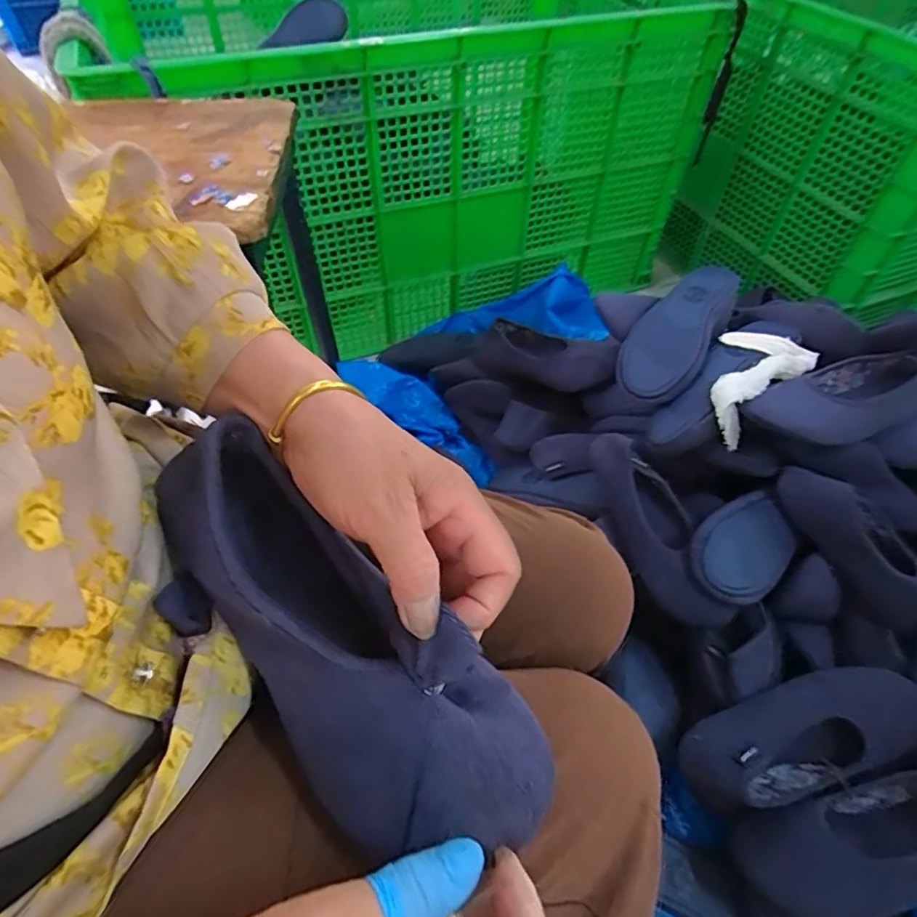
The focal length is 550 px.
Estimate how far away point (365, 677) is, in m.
0.222
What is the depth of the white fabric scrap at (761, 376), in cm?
68.4
